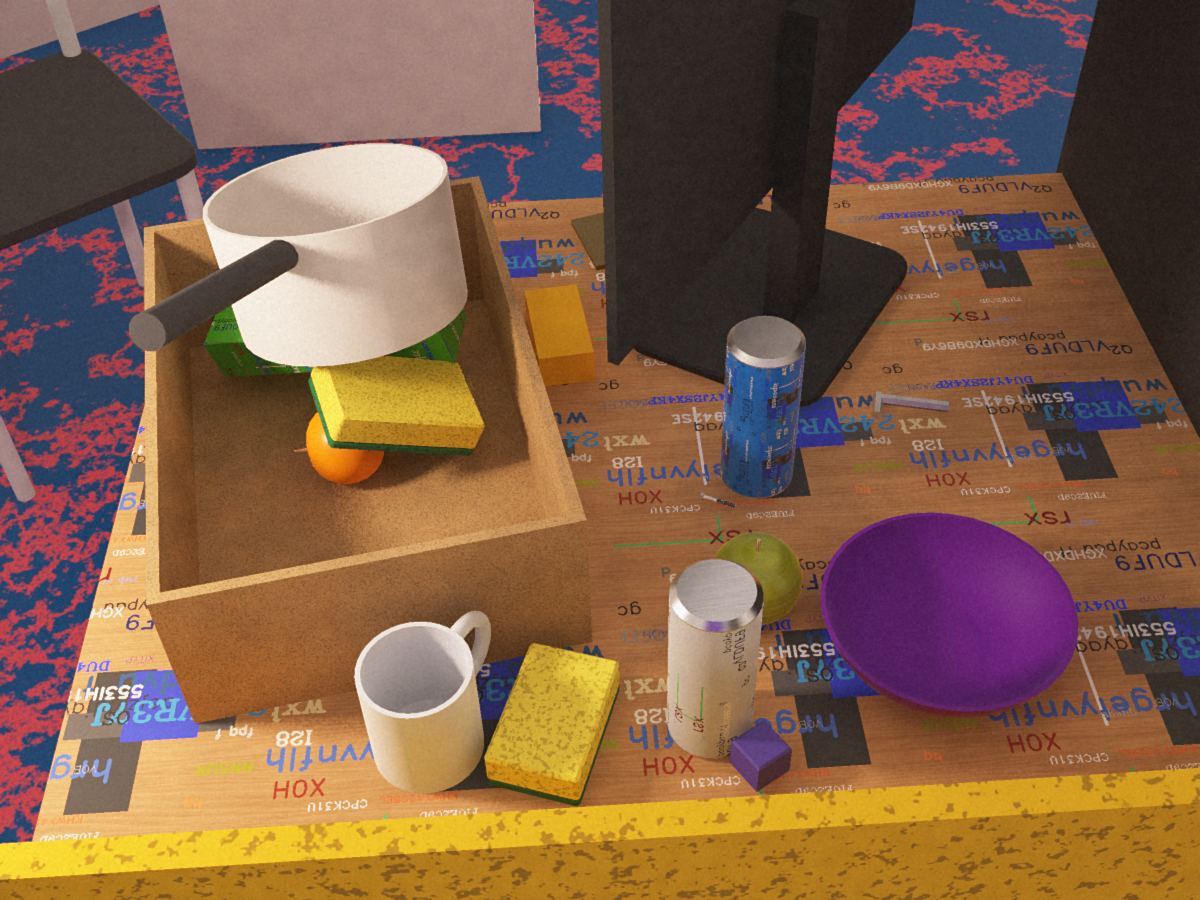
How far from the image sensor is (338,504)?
1.01m

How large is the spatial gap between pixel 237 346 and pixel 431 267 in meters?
0.20

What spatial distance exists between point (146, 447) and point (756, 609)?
0.41 meters

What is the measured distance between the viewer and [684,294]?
1164 millimetres

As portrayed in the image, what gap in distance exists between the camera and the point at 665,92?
835 millimetres

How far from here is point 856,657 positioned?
0.89 metres

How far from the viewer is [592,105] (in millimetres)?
2933

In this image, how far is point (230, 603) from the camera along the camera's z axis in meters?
0.81

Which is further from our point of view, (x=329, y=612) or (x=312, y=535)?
(x=312, y=535)

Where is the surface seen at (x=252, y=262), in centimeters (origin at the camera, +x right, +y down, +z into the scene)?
(-21.1, -11.4, 84.5)

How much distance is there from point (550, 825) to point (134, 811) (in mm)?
293

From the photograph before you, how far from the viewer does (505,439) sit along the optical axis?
1.06 m

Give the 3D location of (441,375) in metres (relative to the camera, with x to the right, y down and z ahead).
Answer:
(-0.116, -0.055, 1.018)

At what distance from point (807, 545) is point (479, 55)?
1.98 meters

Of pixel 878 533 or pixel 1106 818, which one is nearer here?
pixel 1106 818

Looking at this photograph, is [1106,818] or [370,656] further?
[370,656]

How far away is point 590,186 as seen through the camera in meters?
2.72
